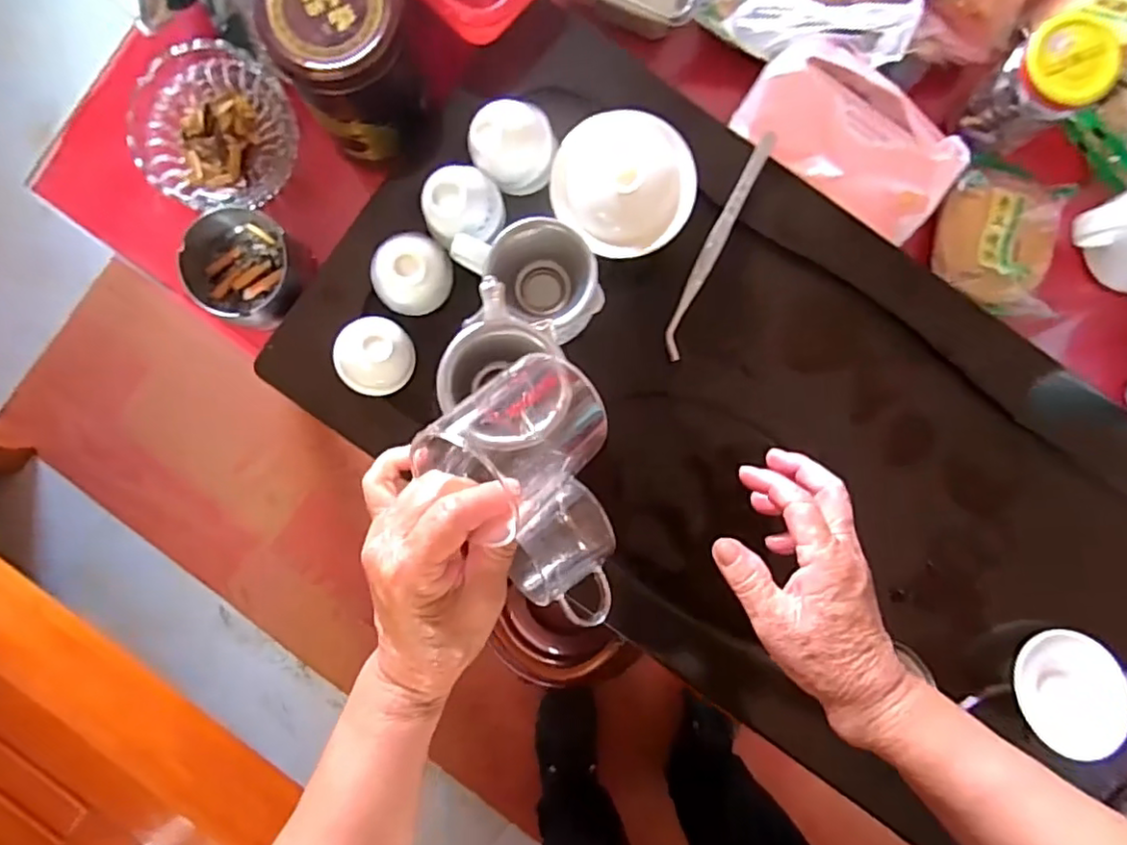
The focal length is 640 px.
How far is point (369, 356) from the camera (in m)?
0.442
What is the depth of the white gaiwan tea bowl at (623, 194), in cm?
44.3
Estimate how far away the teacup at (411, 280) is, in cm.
45.5
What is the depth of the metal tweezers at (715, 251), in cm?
46.2
